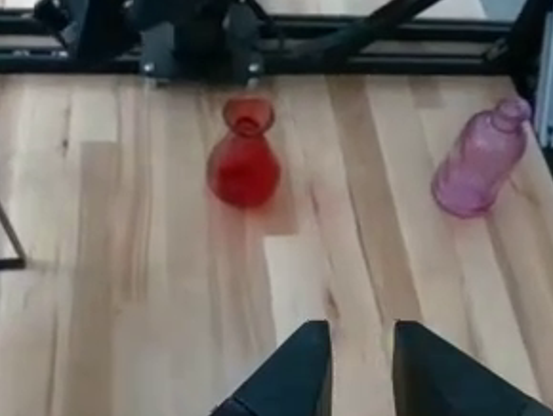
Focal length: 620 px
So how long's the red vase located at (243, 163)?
Approximately 10.1 cm
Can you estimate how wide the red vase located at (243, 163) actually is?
Approximately 5.7 cm
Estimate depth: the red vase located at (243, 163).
Approximately 54.4 cm
